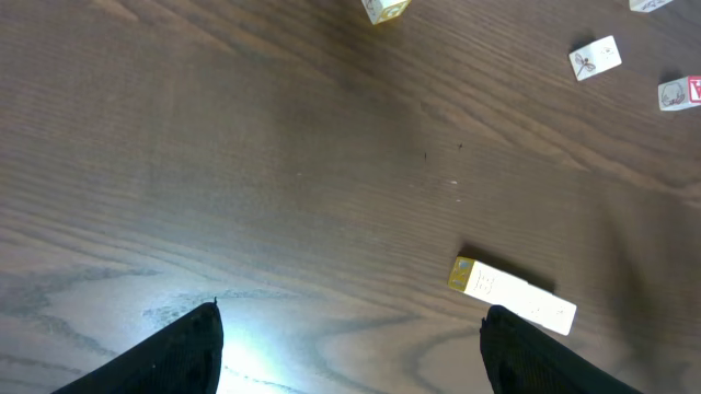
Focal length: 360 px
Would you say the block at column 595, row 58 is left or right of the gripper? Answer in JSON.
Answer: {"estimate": "right"}
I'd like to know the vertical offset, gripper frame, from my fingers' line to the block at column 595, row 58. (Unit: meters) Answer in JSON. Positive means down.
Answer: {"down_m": -0.043}
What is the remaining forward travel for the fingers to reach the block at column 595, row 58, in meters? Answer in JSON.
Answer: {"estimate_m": 0.303}
